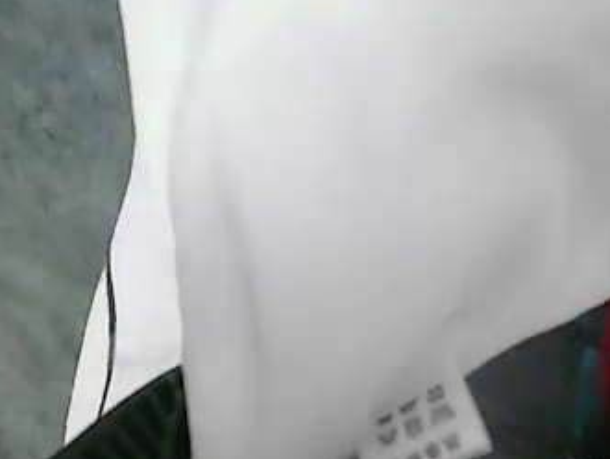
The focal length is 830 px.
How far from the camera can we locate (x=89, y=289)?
0.251m

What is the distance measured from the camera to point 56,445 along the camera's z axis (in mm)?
258

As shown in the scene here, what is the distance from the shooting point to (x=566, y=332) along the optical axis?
24.7 cm

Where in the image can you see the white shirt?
[457, 139]

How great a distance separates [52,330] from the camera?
9.97 inches

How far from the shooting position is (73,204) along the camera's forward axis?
0.248 metres

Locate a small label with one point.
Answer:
[426,435]
